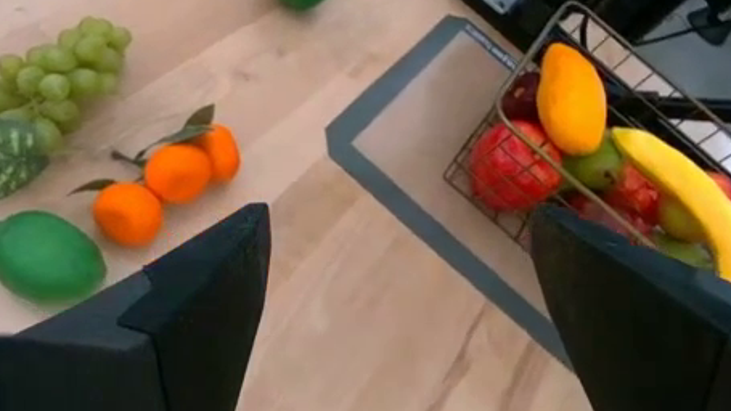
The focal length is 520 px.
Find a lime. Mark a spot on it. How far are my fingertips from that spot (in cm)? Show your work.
Where the fingertips would meet: pixel (399, 232), depth ~ 11.0 cm
Lime: pixel (42, 256), depth ~ 28.9 cm
Ahead = object depth - fingertip depth = 28.9 - 11.0 = 17.9 cm
Right of the fingertips ~ -18.3 cm
Down from the fingertips ~ 4.5 cm
Total distance = sqrt(ahead**2 + right**2 + down**2) = sqrt(17.9**2 + (-18.3)**2 + 4.5**2) = 26.0 cm
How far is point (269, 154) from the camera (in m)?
0.433
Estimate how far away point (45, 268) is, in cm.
28.7
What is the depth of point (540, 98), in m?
0.472
